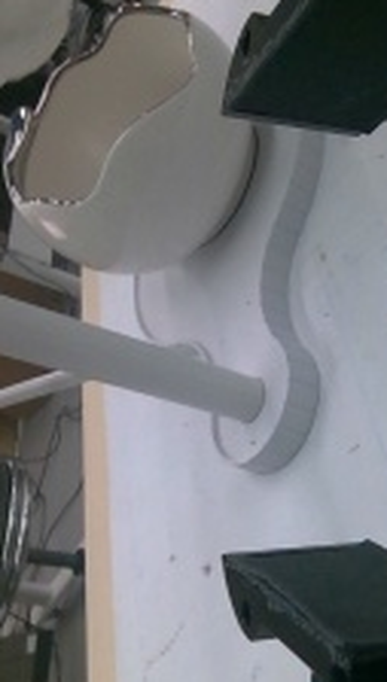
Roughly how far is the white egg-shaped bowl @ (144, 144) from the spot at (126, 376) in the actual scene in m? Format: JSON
{"estimate_m": 0.106}
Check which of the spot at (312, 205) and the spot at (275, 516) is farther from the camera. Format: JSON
{"estimate": "spot at (312, 205)"}
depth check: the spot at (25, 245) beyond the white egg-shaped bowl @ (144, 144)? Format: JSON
{"estimate": true}
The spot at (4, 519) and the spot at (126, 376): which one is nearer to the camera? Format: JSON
{"estimate": "spot at (126, 376)"}
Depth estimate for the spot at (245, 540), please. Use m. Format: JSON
{"estimate_m": 0.276}
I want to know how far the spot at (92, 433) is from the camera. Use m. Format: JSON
{"estimate_m": 0.484}
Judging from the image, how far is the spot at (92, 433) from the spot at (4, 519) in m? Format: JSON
{"estimate_m": 0.617}
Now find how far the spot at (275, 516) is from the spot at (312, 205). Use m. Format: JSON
{"estimate_m": 0.147}
